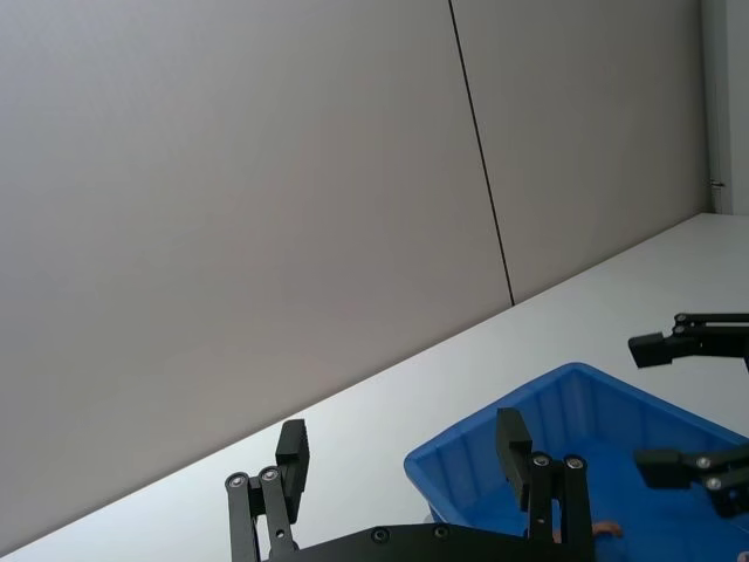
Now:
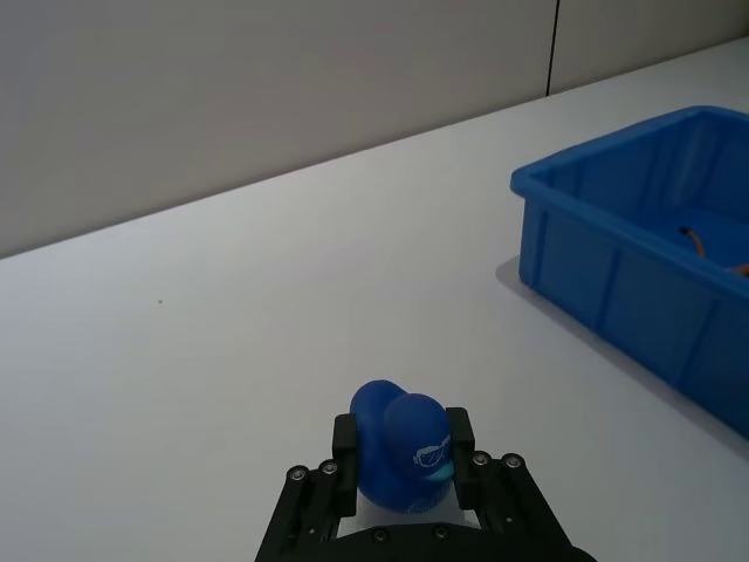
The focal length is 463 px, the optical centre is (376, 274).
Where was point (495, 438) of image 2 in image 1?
out of view
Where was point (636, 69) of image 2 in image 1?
[594, 264]
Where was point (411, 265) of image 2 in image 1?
[361, 518]
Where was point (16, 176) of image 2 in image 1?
[91, 458]
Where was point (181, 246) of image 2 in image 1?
[200, 504]
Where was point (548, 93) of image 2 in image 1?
[513, 302]
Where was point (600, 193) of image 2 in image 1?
[496, 451]
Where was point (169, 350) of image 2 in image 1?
out of view
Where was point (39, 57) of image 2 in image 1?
[108, 379]
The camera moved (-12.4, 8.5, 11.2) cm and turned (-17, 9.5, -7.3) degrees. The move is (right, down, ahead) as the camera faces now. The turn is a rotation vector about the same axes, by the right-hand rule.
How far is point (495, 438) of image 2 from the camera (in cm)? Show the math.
Match in image 1: out of view, so can't triangulate
Depth ≈ 20.4 cm
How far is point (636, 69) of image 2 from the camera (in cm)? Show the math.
Match in image 1: (594, 264)
Lens distortion: small
Corrected for the turn = (594, 264) rotated by (17, -9.5, 7.3) degrees = (521, 150)
Parallax in x = 521 − 636 = -115 px
Pixels from centre = 521 − 376 = 145 px
Depth = (focal length × move right − pixels from centre × move ahead) / parallax = (463 × (-12.4) − 145 × 11.2) / (-115) = (-5741.2 − 1624) / (-115) = -7365.2 / (-115) = 64.0 cm
